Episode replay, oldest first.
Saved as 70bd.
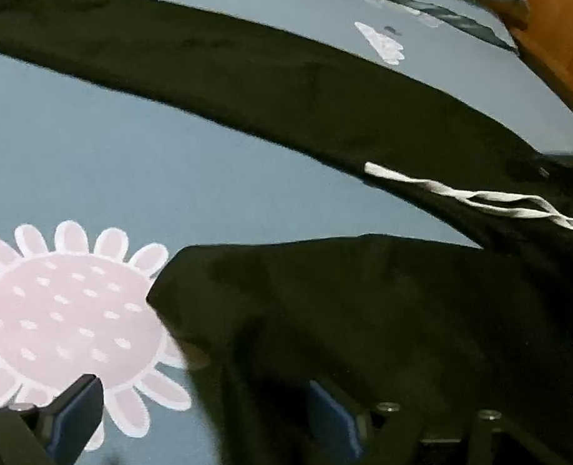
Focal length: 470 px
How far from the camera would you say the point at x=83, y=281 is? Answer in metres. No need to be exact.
~0.24 meters.
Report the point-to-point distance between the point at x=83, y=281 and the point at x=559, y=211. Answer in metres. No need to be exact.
~0.49 meters.
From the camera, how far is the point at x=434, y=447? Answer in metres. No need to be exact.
~0.09 meters.
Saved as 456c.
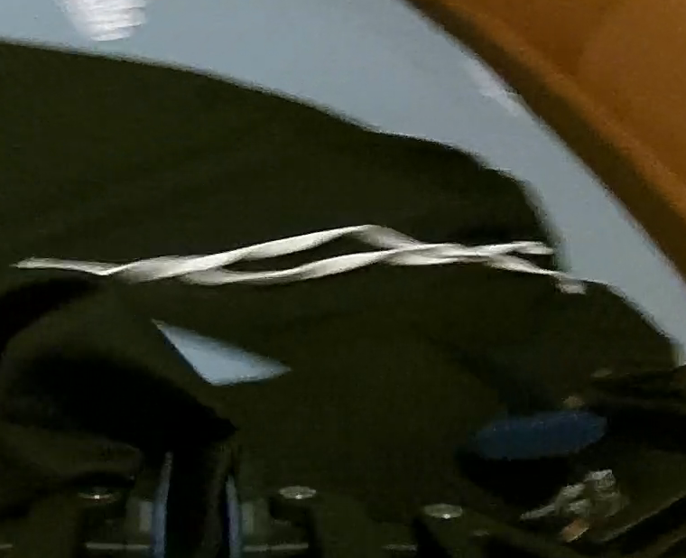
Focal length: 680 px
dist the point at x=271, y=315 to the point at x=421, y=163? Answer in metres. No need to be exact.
~0.24 meters.
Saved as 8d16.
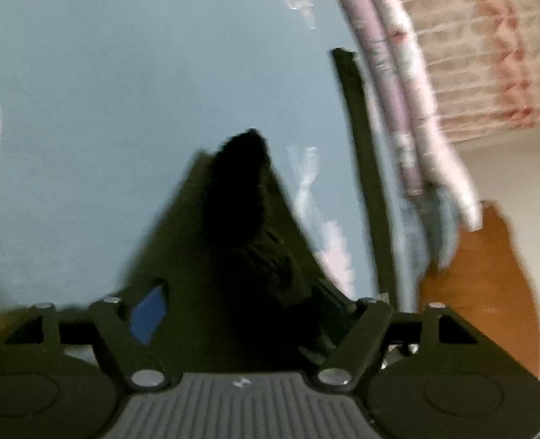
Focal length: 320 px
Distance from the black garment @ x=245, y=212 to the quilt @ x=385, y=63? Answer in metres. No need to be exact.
~1.03 meters.
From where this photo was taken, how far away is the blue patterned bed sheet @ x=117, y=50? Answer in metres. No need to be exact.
~0.14 meters.
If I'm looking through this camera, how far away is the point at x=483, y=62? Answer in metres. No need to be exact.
~1.83 meters.
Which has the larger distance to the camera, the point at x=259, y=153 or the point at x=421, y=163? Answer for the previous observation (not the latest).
The point at x=421, y=163.
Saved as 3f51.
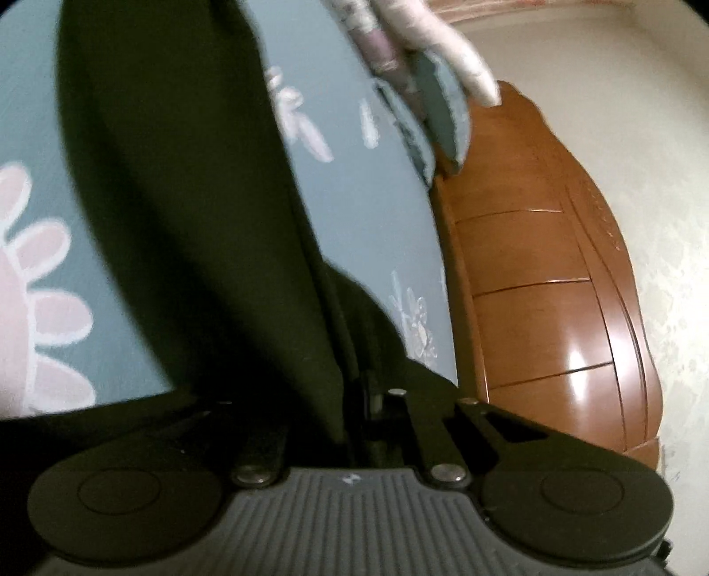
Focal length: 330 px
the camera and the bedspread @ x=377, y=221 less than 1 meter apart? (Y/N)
Y.
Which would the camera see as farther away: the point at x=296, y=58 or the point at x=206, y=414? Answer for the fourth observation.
The point at x=296, y=58.
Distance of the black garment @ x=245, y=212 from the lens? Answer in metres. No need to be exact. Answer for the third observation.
~0.16 meters.
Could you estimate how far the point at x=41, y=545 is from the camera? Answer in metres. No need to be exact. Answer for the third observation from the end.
~0.08 meters.
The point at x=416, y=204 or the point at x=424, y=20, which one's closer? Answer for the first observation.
The point at x=416, y=204.
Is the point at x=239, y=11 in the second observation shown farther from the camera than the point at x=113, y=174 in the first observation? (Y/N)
Y.
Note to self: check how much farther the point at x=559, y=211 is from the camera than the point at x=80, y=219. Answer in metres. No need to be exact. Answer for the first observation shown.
~0.20 meters.
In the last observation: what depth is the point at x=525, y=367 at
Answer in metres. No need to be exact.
~0.73 meters.
